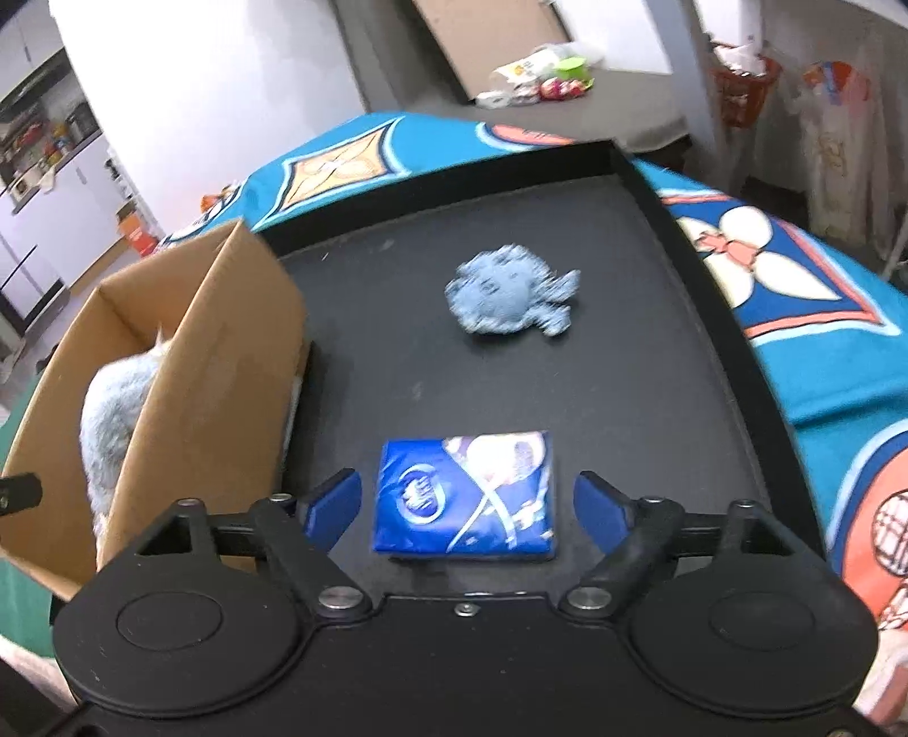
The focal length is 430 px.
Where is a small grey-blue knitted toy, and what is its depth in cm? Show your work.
Position in the image: (511, 295)
Edges: (445, 288), (577, 292)
Span in the image = sqrt((577 - 445)^2 + (292 - 288)^2) = 132 px
Real span ≈ 7.3 cm
Depth = focal length * real span / span in the image = 430 * 7.3 / 132 = 23.8 cm
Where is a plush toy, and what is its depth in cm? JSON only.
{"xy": [114, 409], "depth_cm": 15.6}
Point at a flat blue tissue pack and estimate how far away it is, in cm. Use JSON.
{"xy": [466, 493], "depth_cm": 15.8}
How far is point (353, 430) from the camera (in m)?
0.216
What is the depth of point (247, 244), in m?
0.190
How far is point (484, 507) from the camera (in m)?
0.154
